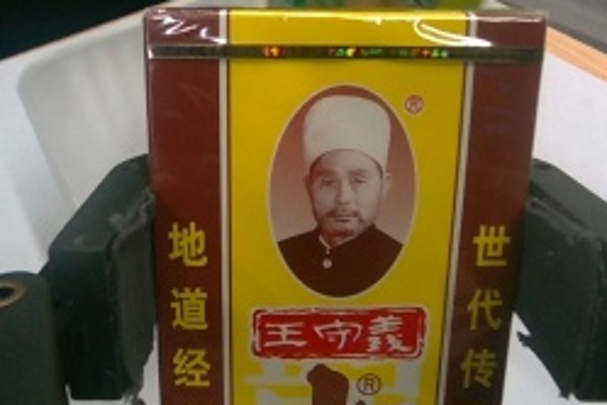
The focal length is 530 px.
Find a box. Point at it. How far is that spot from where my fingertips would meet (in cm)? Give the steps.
Where the fingertips would meet: at (323, 189), depth: about 11.2 cm
Box: at (342, 118), depth: about 8.0 cm
Ahead = object depth - fingertip depth = 8.0 - 11.2 = -3.2 cm
Right of the fingertips: about 0.0 cm
Down from the fingertips: about -1.3 cm
Distance = sqrt(ahead^2 + right^2 + down^2) = sqrt((-3.2)^2 + 0.0^2 + (-1.3)^2) = 3.5 cm
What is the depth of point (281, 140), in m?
0.081
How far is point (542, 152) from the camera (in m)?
0.327
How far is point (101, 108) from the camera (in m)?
0.296
